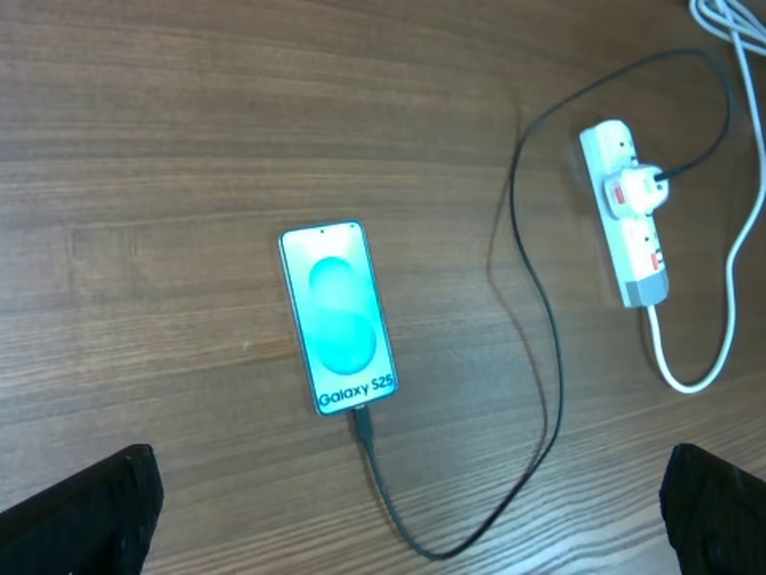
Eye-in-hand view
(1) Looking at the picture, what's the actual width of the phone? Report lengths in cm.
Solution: approximately 7.0 centimetres
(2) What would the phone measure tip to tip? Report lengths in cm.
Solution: approximately 14.7 centimetres
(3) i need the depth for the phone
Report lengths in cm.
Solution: approximately 41.4 centimetres
